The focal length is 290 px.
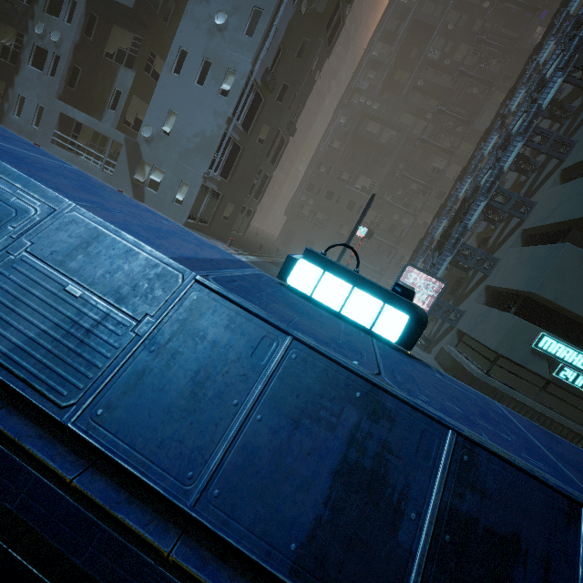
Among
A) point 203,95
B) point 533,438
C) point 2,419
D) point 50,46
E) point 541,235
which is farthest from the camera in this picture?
point 50,46

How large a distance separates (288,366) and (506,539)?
1221mm

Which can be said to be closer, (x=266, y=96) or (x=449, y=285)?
(x=266, y=96)

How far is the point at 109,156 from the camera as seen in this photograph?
1773 cm

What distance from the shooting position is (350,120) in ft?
122

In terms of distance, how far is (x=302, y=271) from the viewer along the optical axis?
101 inches

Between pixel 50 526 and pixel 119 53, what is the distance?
2440cm

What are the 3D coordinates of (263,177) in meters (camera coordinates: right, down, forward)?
(-2.18, -8.98, 22.91)

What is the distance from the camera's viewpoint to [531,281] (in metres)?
11.0

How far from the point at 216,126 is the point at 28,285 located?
16251 mm

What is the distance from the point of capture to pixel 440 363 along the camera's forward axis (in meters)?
14.3

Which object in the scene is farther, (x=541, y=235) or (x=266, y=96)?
(x=266, y=96)

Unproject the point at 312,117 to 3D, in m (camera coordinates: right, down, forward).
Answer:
(4.72, -38.49, 64.31)

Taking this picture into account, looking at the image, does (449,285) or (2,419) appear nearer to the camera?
(2,419)

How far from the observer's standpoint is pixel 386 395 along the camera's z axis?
59.7 inches

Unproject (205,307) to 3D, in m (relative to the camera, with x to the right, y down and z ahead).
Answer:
(-0.48, 0.09, 1.63)

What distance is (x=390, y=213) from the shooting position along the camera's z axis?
37062 millimetres

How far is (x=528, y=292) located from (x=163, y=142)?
60.8 feet

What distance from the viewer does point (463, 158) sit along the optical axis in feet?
114

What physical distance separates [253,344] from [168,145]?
17685mm

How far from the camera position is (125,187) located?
1658 cm

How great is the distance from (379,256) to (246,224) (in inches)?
760

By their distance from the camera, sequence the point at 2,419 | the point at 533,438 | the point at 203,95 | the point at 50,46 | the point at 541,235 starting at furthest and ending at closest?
the point at 50,46, the point at 203,95, the point at 541,235, the point at 533,438, the point at 2,419
